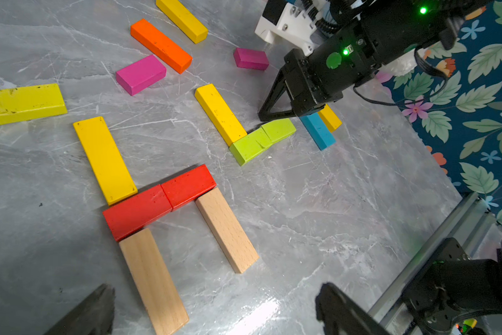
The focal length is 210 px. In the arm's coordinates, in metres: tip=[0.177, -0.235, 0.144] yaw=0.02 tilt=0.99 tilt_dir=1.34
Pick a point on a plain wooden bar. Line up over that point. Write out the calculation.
Plain wooden bar: pixel (152, 283)
Going straight down, the gripper lands at: (175, 291)
Gap right in the picture ~ -0.021 m
Gap up in the picture ~ 0.006 m
Picture right, in the arm's axes = (cos(yaw), sin(yaw)) = (cos(0.02), sin(0.02)) = (1.000, 0.020)
Picture up, in the arm's axes = (-sin(yaw), cos(yaw)) = (-0.020, 1.000)
Move = gap right * picture right + gap up * picture up = -0.021 * (1.000, 0.020) + 0.006 * (-0.020, 1.000) = (-0.021, 0.006) m
New position = tip + move = (0.177, -0.235) + (-0.021, 0.006) = (0.156, -0.229) m
Distance to move = sqrt((-0.021)**2 + 0.006**2) = 0.022 m
Lined up already (within 0.02 m)? 0.022 >= 0.02, so no
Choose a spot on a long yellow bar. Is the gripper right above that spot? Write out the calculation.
Long yellow bar: pixel (219, 114)
Going straight down, the gripper lands at: (175, 291)
Gap right in the picture ~ 0.040 m
Gap up in the picture ~ 0.206 m
Picture right, in the arm's axes = (cos(yaw), sin(yaw)) = (cos(0.02), sin(0.02)) = (1.000, 0.020)
Picture up, in the arm's axes = (-sin(yaw), cos(yaw)) = (-0.020, 1.000)
Move = gap right * picture right + gap up * picture up = 0.040 * (1.000, 0.020) + 0.206 * (-0.020, 1.000) = (0.036, 0.207) m
New position = tip + move = (0.177, -0.235) + (0.036, 0.207) = (0.213, -0.028) m
Distance to move = sqrt(0.036**2 + 0.207**2) = 0.210 m
Lined up (within 0.02 m)? 0.210 >= 0.02, so no
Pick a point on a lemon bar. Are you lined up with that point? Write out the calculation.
Lemon bar: pixel (3, 106)
Going straight down, the gripper lands at: (175, 291)
Gap right in the picture ~ -0.180 m
Gap up in the picture ~ 0.150 m
Picture right, in the arm's axes = (cos(yaw), sin(yaw)) = (cos(0.02), sin(0.02)) = (1.000, 0.020)
Picture up, in the arm's axes = (-sin(yaw), cos(yaw)) = (-0.020, 1.000)
Move = gap right * picture right + gap up * picture up = -0.180 * (1.000, 0.020) + 0.150 * (-0.020, 1.000) = (-0.183, 0.146) m
New position = tip + move = (0.177, -0.235) + (-0.183, 0.146) = (-0.006, -0.089) m
Distance to move = sqrt((-0.183)**2 + 0.146**2) = 0.234 m
Lined up (within 0.02 m)? 0.234 >= 0.02, so no
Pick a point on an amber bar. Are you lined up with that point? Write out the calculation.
Amber bar: pixel (331, 118)
Going straight down, the gripper lands at: (175, 291)
Gap right in the picture ~ 0.256 m
Gap up in the picture ~ 0.261 m
Picture right, in the arm's axes = (cos(yaw), sin(yaw)) = (cos(0.02), sin(0.02)) = (1.000, 0.020)
Picture up, in the arm's axes = (-sin(yaw), cos(yaw)) = (-0.020, 1.000)
Move = gap right * picture right + gap up * picture up = 0.256 * (1.000, 0.020) + 0.261 * (-0.020, 1.000) = (0.251, 0.266) m
New position = tip + move = (0.177, -0.235) + (0.251, 0.266) = (0.428, 0.031) m
Distance to move = sqrt(0.251**2 + 0.266**2) = 0.366 m
Lined up (within 0.02 m)? 0.366 >= 0.02, so no
